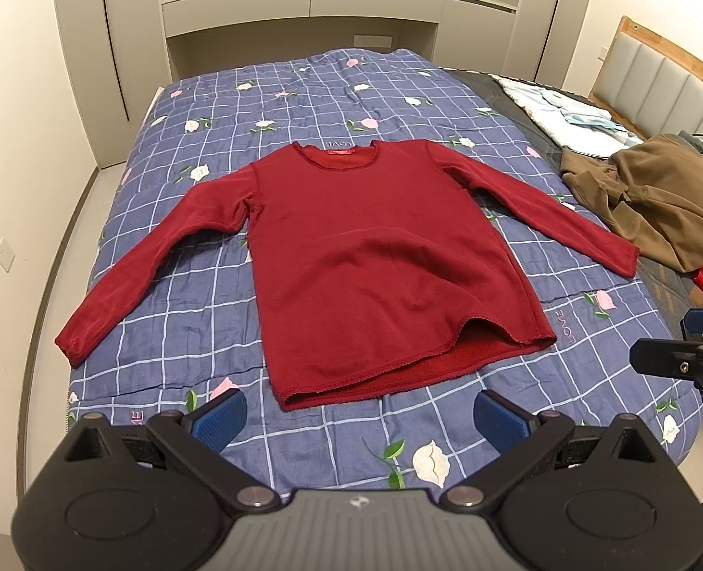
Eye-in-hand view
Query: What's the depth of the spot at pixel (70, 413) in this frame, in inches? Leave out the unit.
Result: 13.7
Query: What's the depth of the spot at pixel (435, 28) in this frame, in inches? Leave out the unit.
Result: 59.3
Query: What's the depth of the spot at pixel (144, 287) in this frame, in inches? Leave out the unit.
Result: 17.4
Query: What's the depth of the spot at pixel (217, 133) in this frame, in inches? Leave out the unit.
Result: 29.7
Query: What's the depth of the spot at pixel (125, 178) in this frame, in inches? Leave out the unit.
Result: 27.1
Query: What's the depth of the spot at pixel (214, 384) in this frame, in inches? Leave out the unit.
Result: 15.2
